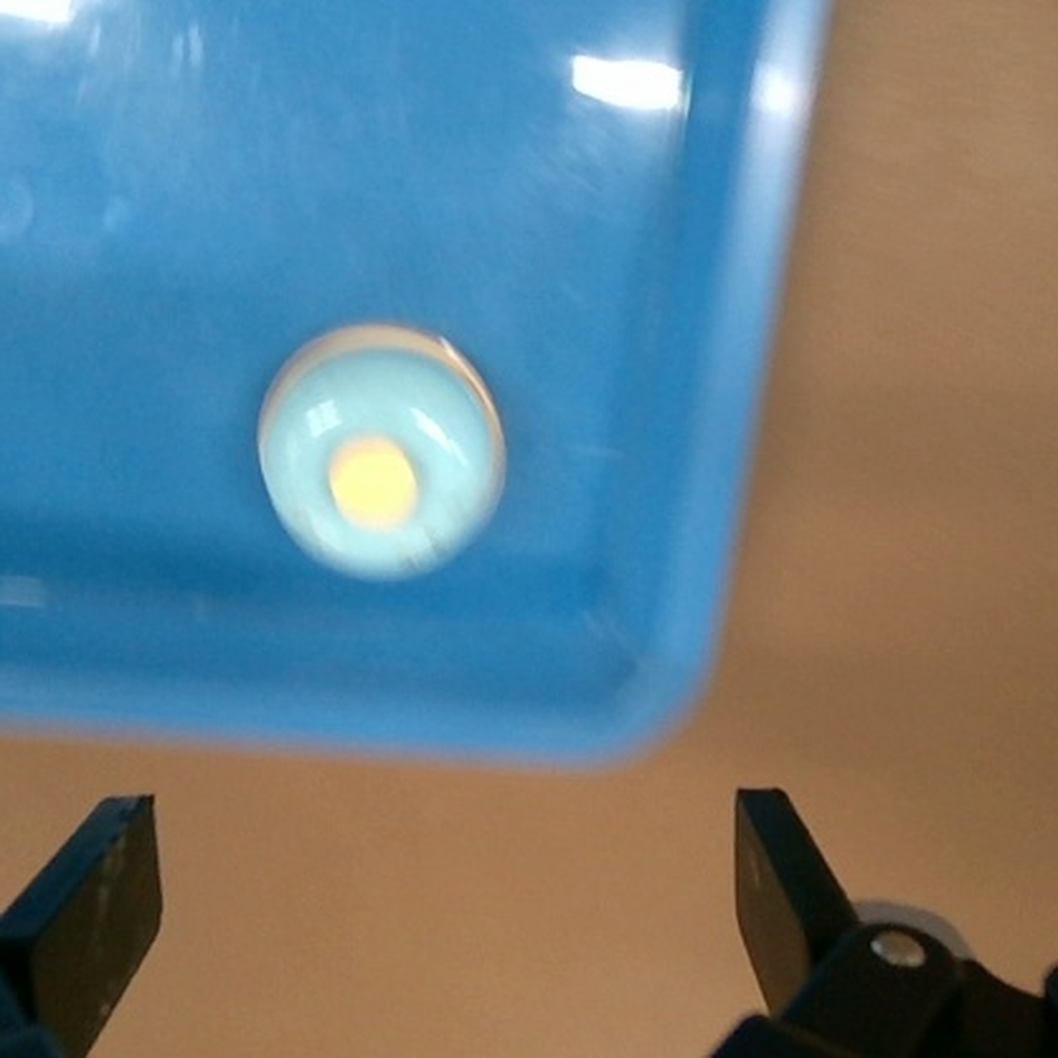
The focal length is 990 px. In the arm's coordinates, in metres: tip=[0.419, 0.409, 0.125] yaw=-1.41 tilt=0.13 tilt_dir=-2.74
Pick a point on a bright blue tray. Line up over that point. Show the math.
Bright blue tray: at (270, 95)
Where the gripper would land: (455, 556)
Offset right in the image ≈ -0.044 m
Offset up in the image ≈ 0.127 m
Image right, in the arm's axes = (cos(yaw), sin(yaw)) = (cos(-1.41), sin(-1.41)) = (0.160, -0.987)
Image up, in the arm's axes = (-sin(yaw), cos(yaw)) = (0.987, 0.160)
Move = offset right · image right + offset up · image up = -0.044 · (0.160, -0.987) + 0.127 · (0.987, 0.160) = (0.118, 0.064) m
Target = tip + move = (0.419, 0.409) + (0.118, 0.064) = (0.537, 0.473) m
Distance to move = √(0.118² + 0.064²) = 0.134 m
Lined up before moving (within 0.02 m)? 0.134 ≥ 0.02, so no
